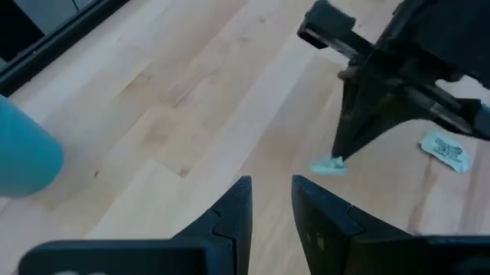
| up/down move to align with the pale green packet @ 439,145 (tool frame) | Down: 5.2 centimetres. |
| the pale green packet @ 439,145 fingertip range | 29.1 centimetres. |
